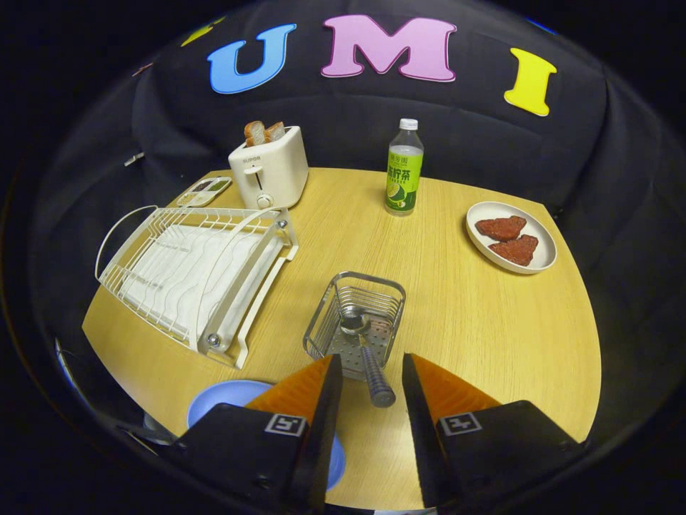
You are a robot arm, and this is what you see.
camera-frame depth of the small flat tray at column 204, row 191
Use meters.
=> About 0.573 m.
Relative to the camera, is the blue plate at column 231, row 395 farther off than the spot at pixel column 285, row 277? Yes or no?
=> No.
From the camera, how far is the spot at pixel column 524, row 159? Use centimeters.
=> About 48.8 cm.
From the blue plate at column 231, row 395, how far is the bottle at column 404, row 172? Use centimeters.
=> About 45.1 cm.
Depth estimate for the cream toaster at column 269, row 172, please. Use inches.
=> About 15.6 in.
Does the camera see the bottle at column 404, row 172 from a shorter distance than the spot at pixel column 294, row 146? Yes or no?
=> Yes.
